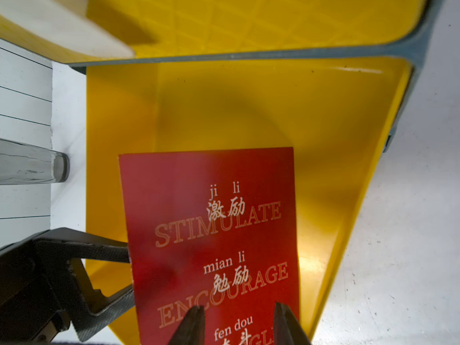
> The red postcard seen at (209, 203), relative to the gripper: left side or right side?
Should be left.
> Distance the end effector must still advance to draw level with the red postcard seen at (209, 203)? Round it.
It's 4 cm.
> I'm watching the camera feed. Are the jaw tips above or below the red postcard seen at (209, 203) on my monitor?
In the image, the jaw tips are below the red postcard seen at (209, 203).
